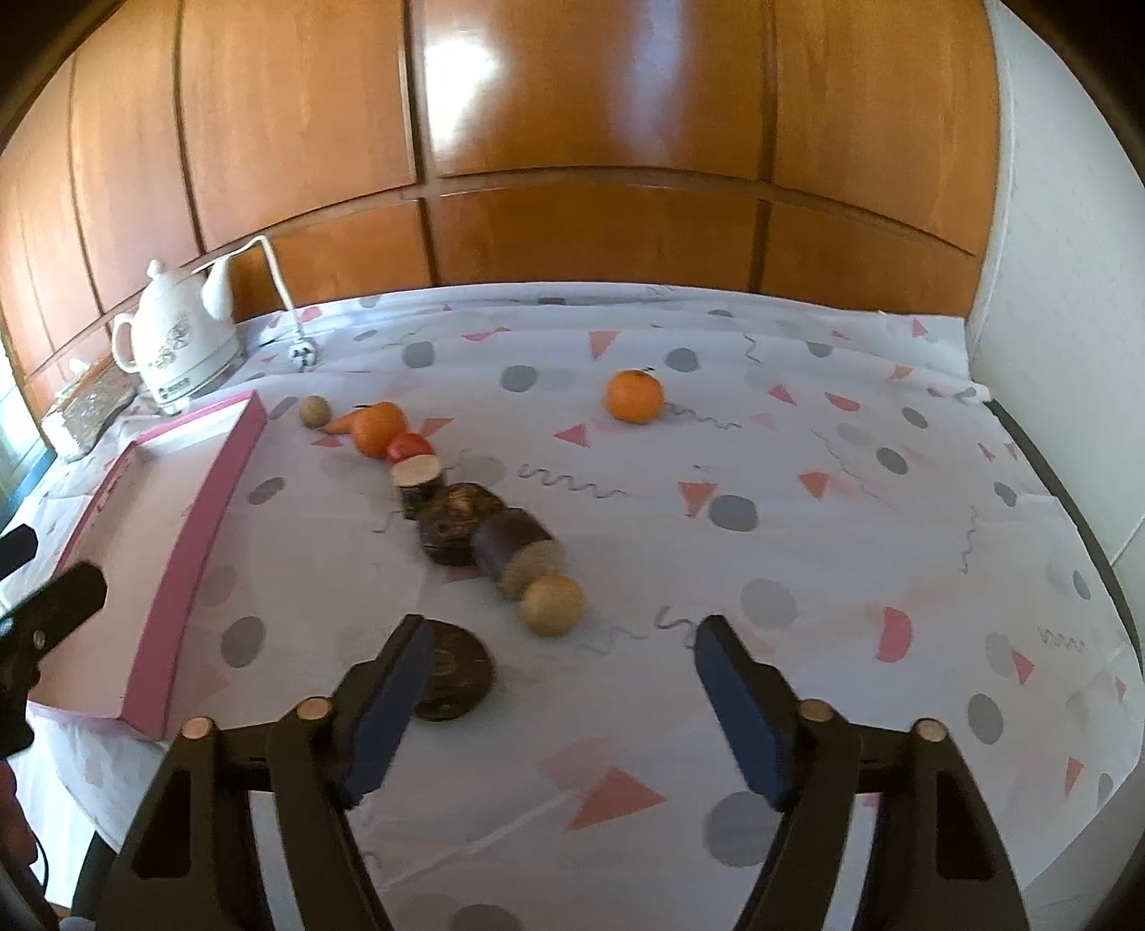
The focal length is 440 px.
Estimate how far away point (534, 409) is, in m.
0.320
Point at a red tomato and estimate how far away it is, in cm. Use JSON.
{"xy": [407, 444], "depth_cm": 25.8}
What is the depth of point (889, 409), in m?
0.322
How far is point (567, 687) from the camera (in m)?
0.169
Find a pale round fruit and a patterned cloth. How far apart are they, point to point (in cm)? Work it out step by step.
Pale round fruit: pixel (550, 609), depth ≈ 18.0 cm
Patterned cloth: pixel (824, 486), depth ≈ 25.3 cm
Difference in the image plane ≈ 18.5 cm
Depth difference = 25.3 − 18.0 = 7.3 cm
Distance = √(difference in the image plane² + depth difference²) = √(18.5² + 7.3²) = 19.9 cm
